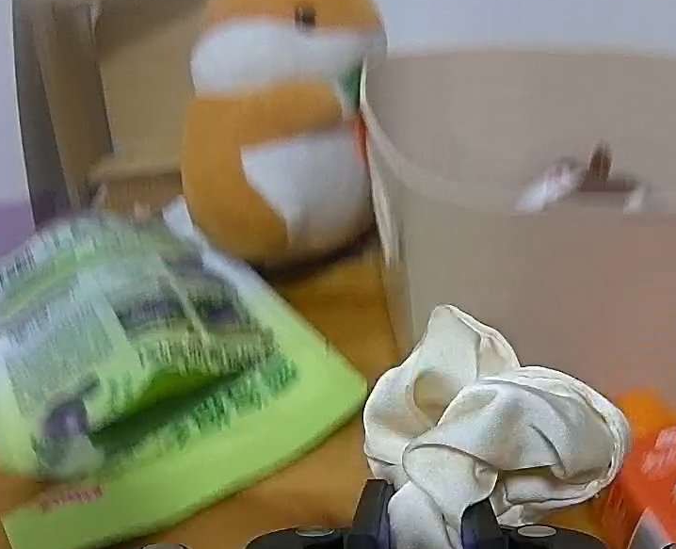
Query: Give me the depth of the surface at (x=560, y=363).
Result: 240 mm
Query: Distance from camera to the surface at (x=547, y=6): does it exceed 900 mm?
Result: no
Query: how far away is the surface at (x=547, y=6) from the surface at (x=560, y=363)
Result: 383 mm
